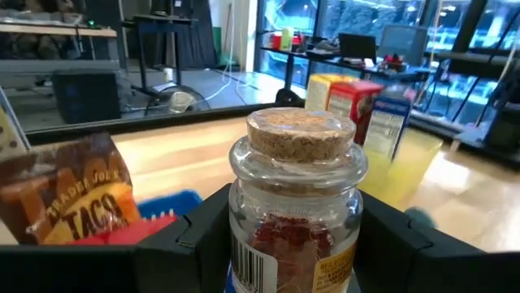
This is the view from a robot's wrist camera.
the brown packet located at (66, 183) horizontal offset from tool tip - 12.0 centimeters to the left.
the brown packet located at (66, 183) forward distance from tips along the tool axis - 3.3 centimeters.
